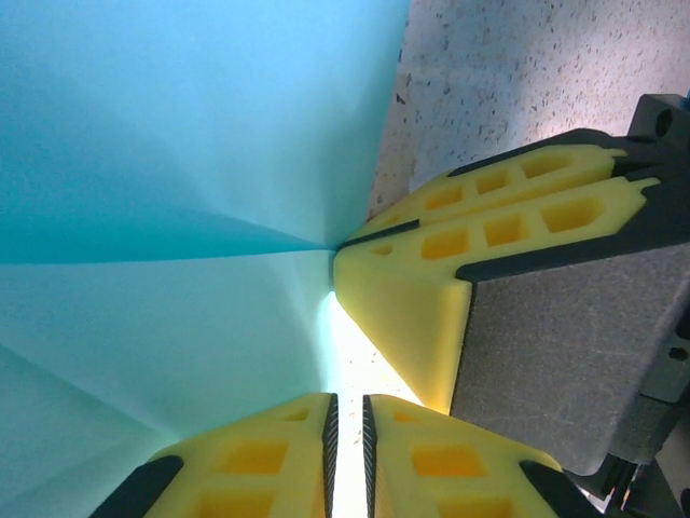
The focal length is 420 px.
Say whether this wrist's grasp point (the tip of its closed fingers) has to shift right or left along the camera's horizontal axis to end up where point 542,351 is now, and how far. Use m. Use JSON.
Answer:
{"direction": "right", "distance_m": 0.034}

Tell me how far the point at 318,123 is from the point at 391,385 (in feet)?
0.330

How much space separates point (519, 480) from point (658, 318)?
3.5 cm

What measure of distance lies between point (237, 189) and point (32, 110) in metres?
0.033

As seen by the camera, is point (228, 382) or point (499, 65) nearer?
point (228, 382)

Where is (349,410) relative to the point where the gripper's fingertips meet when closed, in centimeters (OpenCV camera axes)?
(0.0, 1.5, 4.2)

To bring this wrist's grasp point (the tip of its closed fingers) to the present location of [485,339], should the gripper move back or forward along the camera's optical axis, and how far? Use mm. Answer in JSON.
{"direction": "back", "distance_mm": 17}

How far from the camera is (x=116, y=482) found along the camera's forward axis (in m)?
0.080

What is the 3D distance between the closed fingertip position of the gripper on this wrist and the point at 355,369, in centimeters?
3.6

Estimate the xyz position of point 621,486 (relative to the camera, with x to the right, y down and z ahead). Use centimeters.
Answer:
(20.2, 16.7, 30.4)

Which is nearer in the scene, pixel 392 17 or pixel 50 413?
pixel 50 413

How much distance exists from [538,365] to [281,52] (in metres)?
0.073

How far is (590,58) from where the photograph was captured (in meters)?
0.190

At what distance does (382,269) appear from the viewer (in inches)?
3.41

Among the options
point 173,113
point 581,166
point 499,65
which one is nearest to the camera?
point 173,113

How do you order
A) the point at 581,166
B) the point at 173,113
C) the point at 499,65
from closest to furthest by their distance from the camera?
1. the point at 173,113
2. the point at 581,166
3. the point at 499,65

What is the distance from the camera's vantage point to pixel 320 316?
10.8 centimetres

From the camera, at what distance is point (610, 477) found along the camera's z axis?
31.3 centimetres

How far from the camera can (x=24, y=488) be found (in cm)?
6.7

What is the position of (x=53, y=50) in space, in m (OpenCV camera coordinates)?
(-0.036, -0.026, 0.052)

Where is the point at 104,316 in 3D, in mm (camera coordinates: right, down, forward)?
(-39, 9, 67)

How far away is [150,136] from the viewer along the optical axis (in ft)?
0.208

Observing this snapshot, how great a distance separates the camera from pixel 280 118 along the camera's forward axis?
7.9 cm

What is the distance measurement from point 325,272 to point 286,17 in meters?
0.055

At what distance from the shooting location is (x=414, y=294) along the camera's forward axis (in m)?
0.080

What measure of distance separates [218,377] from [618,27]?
0.786 ft

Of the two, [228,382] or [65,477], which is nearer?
[65,477]
